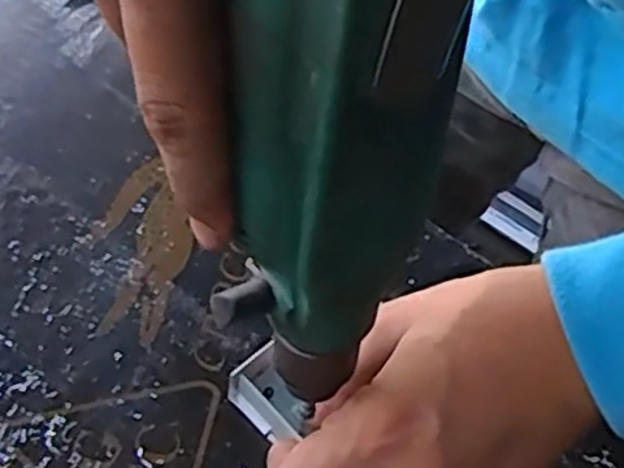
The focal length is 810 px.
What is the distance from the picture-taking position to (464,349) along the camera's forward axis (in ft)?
0.87

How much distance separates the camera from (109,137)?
0.42m

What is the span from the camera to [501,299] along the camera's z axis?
0.28 metres

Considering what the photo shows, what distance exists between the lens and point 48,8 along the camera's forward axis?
470 mm

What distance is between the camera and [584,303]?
264 mm

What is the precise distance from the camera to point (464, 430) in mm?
260

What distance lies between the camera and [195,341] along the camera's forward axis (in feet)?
1.16

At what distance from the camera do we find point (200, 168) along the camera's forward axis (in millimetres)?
191

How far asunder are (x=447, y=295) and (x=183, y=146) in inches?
5.18

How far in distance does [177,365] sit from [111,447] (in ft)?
0.15

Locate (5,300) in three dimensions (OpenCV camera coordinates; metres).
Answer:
(-0.139, 0.031, 0.356)

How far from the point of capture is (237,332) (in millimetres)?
357

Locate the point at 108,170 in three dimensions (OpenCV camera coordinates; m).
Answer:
(-0.103, -0.031, 0.405)

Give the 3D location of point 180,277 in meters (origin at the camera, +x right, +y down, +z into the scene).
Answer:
(-0.062, 0.021, 0.372)
